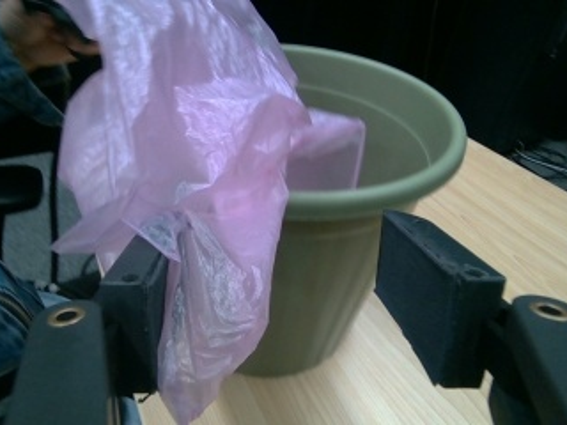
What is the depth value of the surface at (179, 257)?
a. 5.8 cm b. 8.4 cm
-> b
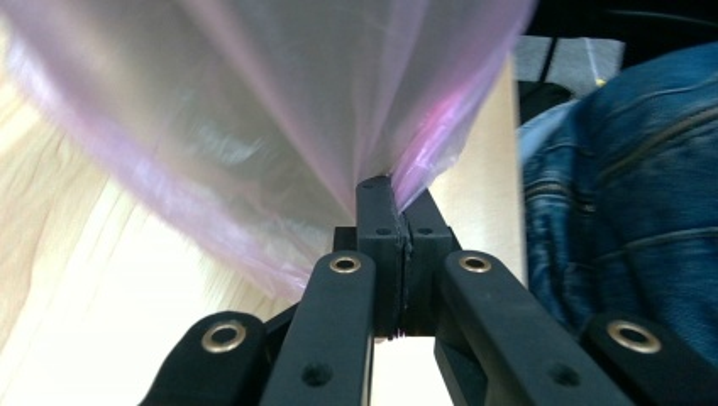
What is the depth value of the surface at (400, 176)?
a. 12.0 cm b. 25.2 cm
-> a
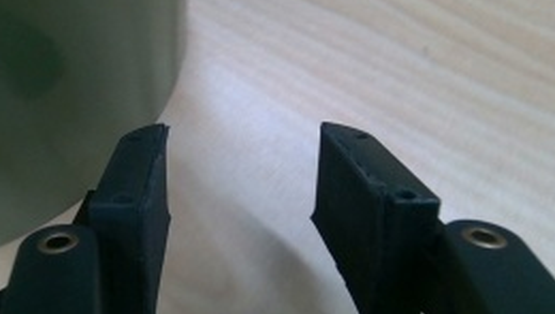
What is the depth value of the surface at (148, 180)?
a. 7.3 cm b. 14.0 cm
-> a
